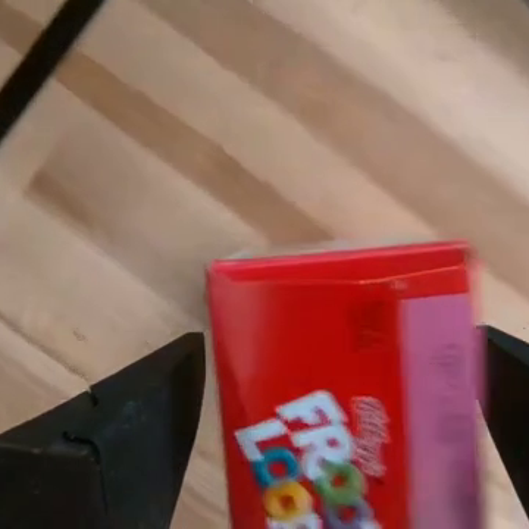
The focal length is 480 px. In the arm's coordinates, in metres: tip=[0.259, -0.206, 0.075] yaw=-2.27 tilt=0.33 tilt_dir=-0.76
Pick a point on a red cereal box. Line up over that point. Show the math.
Red cereal box: pixel (348, 347)
Spot straight below the gripper: (342, 346)
Gap right in the picture ≈ -0.003 m
Gap up in the picture ≈ 0.007 m
Picture right, in the arm's axes = (cos(yaw), sin(yaw)) = (cos(-2.27), sin(-2.27)) = (-0.644, -0.765)
Picture up, in the arm's axes = (-sin(yaw), cos(yaw)) = (0.765, -0.644)
Move = gap right × picture right + gap up × picture up = -0.003 × (-0.644, -0.765) + 0.007 × (0.765, -0.644) = (0.007, -0.002) m
Target = tip + move = (0.259, -0.206) + (0.007, -0.002) = (0.266, -0.208) m
Length of the move = √(0.007² + (-0.002)²) = 0.007 m
Lined up to begin with (within 0.02 m)? 0.007 < 0.02, so yes
